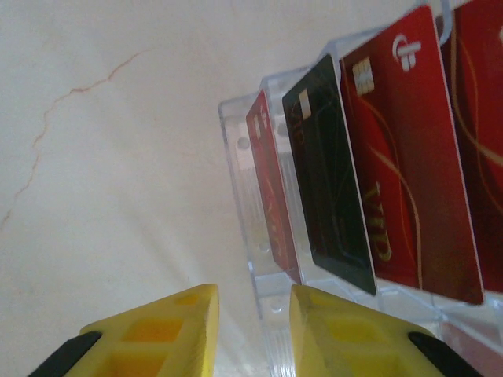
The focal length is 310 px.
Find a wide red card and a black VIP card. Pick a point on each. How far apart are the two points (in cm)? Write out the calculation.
Wide red card: at (395, 98), depth ≈ 9.6 cm
Black VIP card: at (311, 105), depth ≈ 12.4 cm
Offset in the image plane ≈ 2.2 cm
Depth offset = 12.4 - 9.6 = 2.8 cm
Total distance = √(offset in the image plane² + depth offset²) = √(2.2² + 2.8²) = 3.6 cm
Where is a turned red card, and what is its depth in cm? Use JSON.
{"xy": [472, 53], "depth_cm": 8.7}
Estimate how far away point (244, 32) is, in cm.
17.9
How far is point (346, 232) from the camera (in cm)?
11.5
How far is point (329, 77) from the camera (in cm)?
10.6
